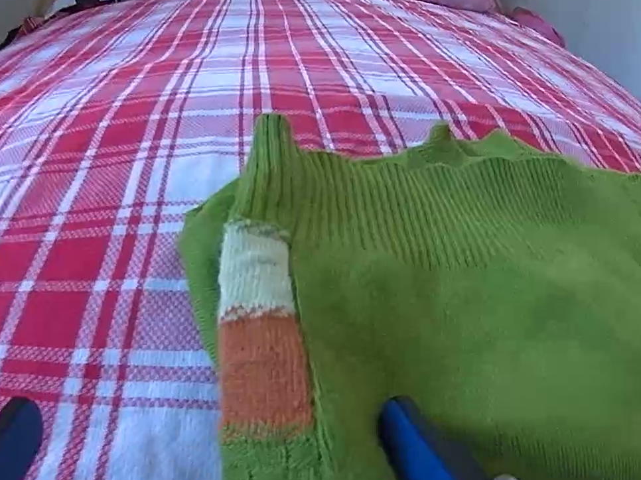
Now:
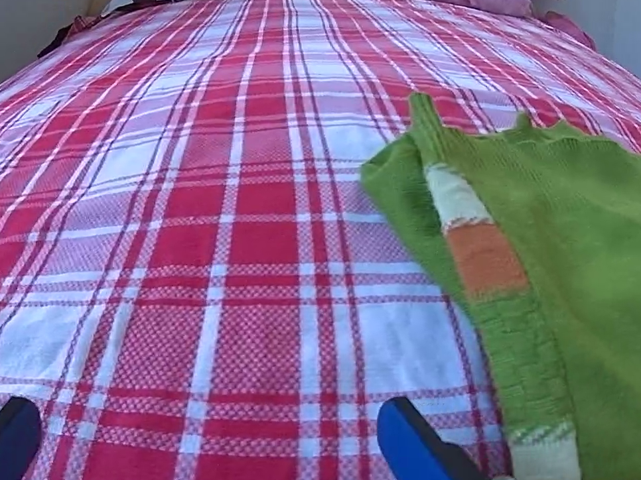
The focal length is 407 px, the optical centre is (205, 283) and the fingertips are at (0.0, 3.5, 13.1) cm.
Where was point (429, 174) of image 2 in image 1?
[226, 238]
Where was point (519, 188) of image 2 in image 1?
[385, 244]
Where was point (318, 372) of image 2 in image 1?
out of view
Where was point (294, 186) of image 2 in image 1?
[108, 242]
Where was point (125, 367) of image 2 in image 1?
out of view
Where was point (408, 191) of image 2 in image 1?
[210, 256]
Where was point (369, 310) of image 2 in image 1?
[132, 417]
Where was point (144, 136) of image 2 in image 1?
[0, 175]
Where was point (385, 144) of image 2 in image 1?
[231, 180]
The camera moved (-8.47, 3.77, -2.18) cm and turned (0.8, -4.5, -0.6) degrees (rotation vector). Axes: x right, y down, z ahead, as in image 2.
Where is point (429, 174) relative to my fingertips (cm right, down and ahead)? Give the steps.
Match in image 1: (226, 238)
Lens distortion: too large to triangulate
Depth by eye ≈ 16.6 cm
Right of the camera ≈ 10.6 cm
Down from the camera ≈ -5.1 cm
Offset = (right, down, depth) − fingertips = (10.6, -5.1, 16.6) − (0.0, 3.5, 13.1) = (10.6, -8.6, 3.5) cm
Would the fingertips close on that exact spot? no
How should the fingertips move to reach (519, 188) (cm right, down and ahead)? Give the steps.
Match in image 1: (385, 244)
Lens distortion: too large to triangulate
Depth by eye ≈ 16.8 cm
Right of the camera ≈ 17.1 cm
Down from the camera ≈ -5.2 cm
Offset = (right, down, depth) − fingertips = (17.1, -5.2, 16.8) − (0.0, 3.5, 13.1) = (17.1, -8.7, 3.7) cm
Would the fingertips close on that exact spot? no
